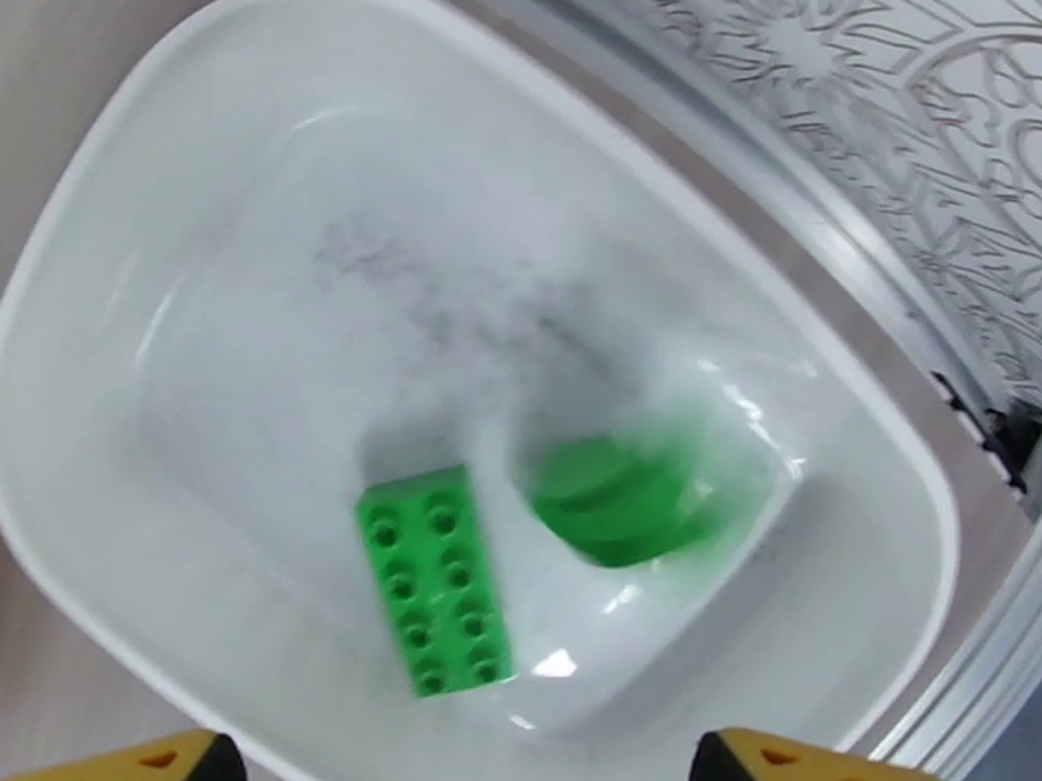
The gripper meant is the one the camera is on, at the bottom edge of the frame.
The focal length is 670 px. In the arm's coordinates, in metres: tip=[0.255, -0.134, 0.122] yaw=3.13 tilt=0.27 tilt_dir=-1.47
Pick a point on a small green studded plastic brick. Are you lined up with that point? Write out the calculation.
Small green studded plastic brick: at (419, 529)
Spot straight below the gripper: (499, 532)
Error right in the picture ~ -0.021 m
Error up in the picture ~ 0.010 m
Picture right, in the arm's axes = (cos(yaw), sin(yaw)) = (cos(3.13), sin(3.13)) = (-1.000, 0.012)
Picture up, in the arm's axes = (-sin(yaw), cos(yaw)) = (-0.012, -1.000)
Move = error right * picture right + error up * picture up = -0.021 * (-1.000, 0.012) + 0.010 * (-0.012, -1.000) = (0.021, -0.010) m
New position = tip + move = (0.255, -0.134) + (0.021, -0.010) = (0.276, -0.144) m
Length of the move = sqrt(0.021**2 + (-0.010)**2) = 0.023 m
Lined up (within 0.02 m)? 0.023 >= 0.02, so no
